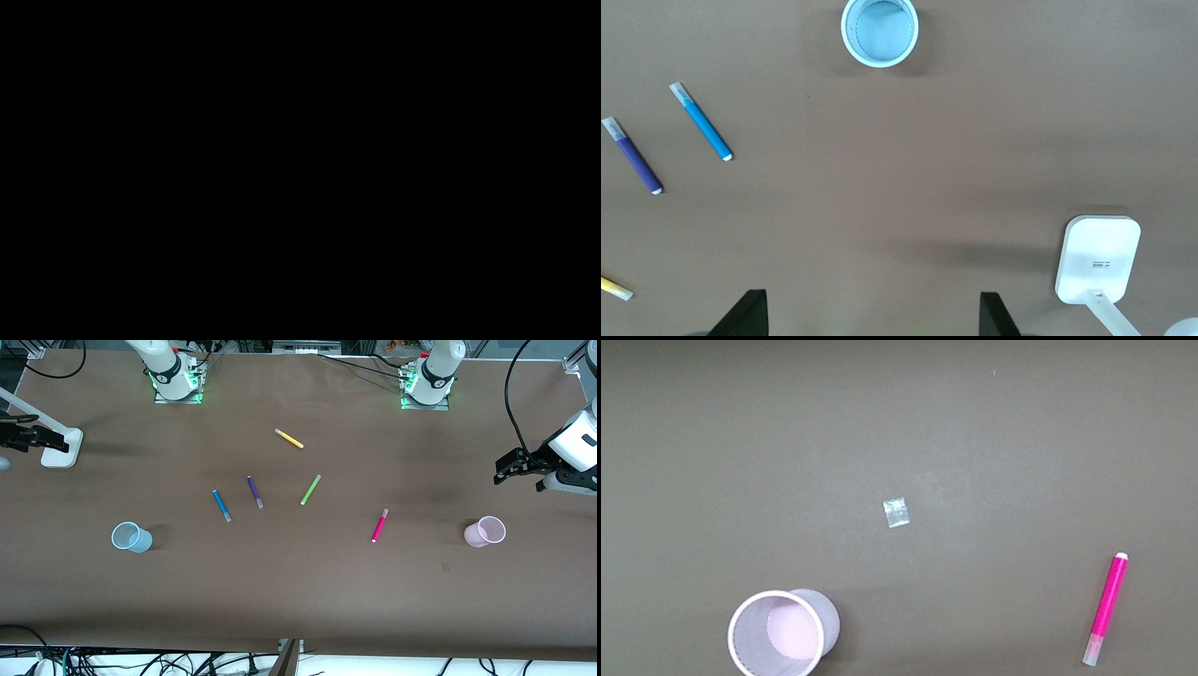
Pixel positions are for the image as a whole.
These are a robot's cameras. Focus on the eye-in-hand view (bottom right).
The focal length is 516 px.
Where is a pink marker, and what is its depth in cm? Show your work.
Pixel: (1105, 611)
Opposite edges: (1088, 665), (1122, 553)
Apparent size = sqrt((1122 - 1088)^2 + (665 - 553)^2) = 117 px
Real size: about 13.3 cm
Distance from the camera = focal length * real size / apparent size = 516 * 13.3 / 117 = 58.7 cm
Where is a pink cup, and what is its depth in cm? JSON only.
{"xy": [781, 636], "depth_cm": 55.8}
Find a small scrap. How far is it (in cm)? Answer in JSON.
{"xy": [895, 511], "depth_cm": 57.0}
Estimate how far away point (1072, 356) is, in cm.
56.8
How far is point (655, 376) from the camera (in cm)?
55.6
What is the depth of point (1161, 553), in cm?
58.1
